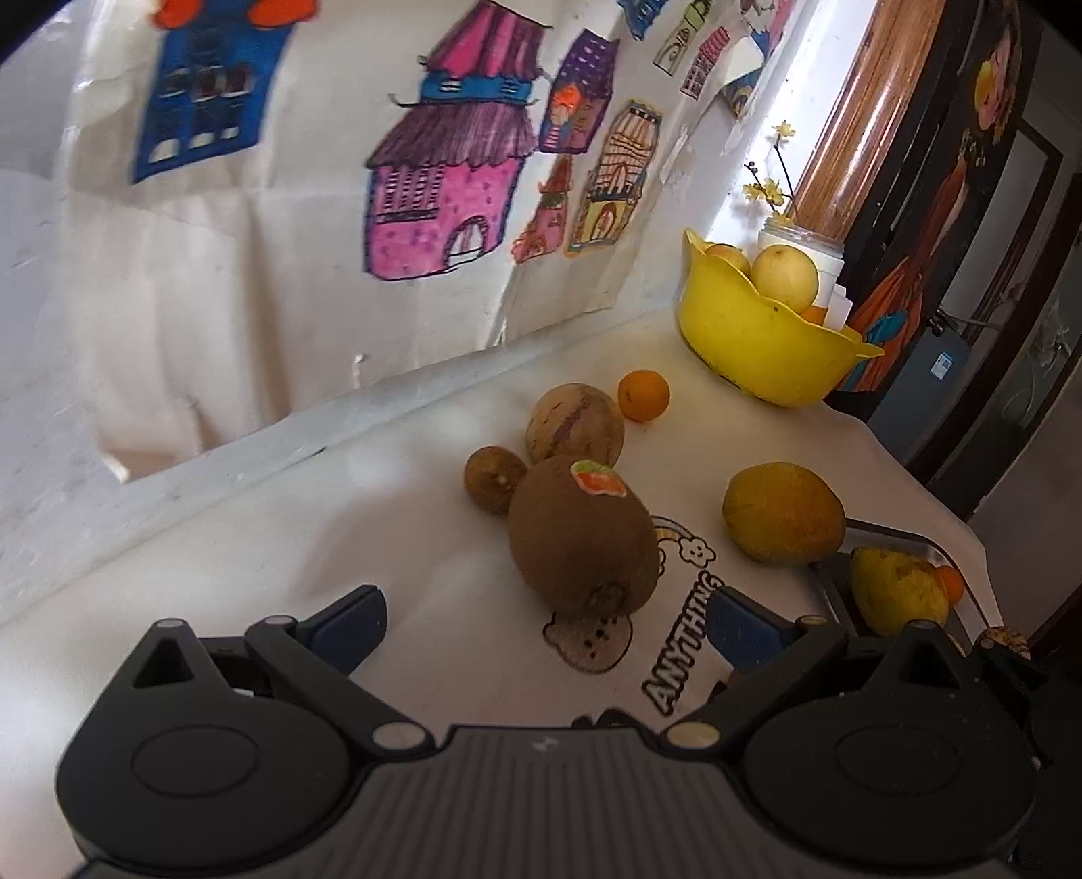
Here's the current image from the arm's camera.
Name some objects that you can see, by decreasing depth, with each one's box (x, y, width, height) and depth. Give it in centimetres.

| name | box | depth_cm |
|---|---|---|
| pale yellow round fruit | [705, 243, 46, 34] | 39.9 |
| yellow bowl | [678, 229, 207, 178] | 37.8 |
| white jar | [758, 216, 87, 98] | 35.2 |
| pale yellow round fruit | [749, 245, 70, 69] | 32.5 |
| small orange fruit | [617, 370, 53, 52] | 30.2 |
| small orange fruit | [936, 565, 29, 43] | 26.9 |
| metal tray | [809, 519, 180, 133] | 23.2 |
| small brown round fruit | [526, 383, 99, 84] | 22.6 |
| pale yellow round fruit | [850, 547, 99, 91] | 21.9 |
| small brown round fruit | [463, 446, 64, 69] | 19.9 |
| brown kiwi fruit | [509, 456, 151, 161] | 15.5 |

